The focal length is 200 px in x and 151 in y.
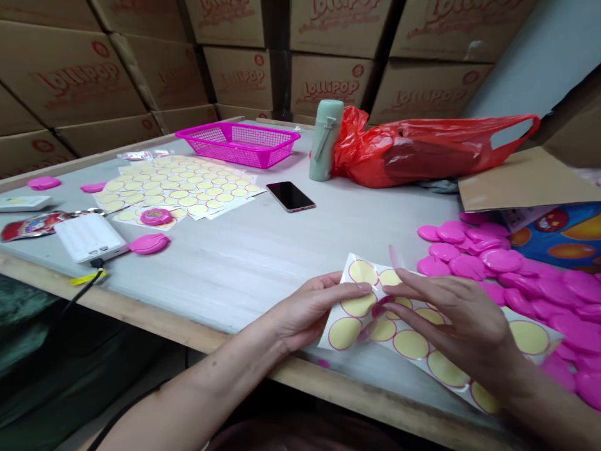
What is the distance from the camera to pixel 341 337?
0.195 m

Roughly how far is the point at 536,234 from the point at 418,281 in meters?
0.399

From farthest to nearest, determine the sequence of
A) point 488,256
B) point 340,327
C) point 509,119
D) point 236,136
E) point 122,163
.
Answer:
point 236,136
point 122,163
point 509,119
point 488,256
point 340,327

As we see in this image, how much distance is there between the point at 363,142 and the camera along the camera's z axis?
1.652 ft

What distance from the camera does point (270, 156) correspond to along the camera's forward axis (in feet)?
2.013

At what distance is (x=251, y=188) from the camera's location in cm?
53.0

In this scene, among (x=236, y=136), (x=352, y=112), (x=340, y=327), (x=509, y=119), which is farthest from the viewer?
(x=236, y=136)

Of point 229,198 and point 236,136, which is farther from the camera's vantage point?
point 236,136

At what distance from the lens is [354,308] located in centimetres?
20.5

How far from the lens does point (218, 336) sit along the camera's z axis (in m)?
0.240

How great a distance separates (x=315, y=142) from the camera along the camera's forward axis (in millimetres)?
499

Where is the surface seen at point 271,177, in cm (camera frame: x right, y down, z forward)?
(-8.6, -19.0, 59.3)

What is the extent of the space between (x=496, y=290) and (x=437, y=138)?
0.444 metres

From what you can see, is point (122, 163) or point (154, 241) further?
point (122, 163)

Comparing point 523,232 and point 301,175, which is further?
point 301,175

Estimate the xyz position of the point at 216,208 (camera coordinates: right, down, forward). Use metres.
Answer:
(-0.194, -0.052, 0.462)

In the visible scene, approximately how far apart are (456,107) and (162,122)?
168.0 centimetres

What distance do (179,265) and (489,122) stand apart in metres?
0.721

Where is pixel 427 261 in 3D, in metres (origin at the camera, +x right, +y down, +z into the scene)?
(0.232, 0.087, 0.349)

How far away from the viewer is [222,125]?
0.773 metres

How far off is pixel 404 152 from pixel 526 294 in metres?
0.446

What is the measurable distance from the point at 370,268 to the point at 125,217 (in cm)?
50.3

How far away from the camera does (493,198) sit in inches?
15.00
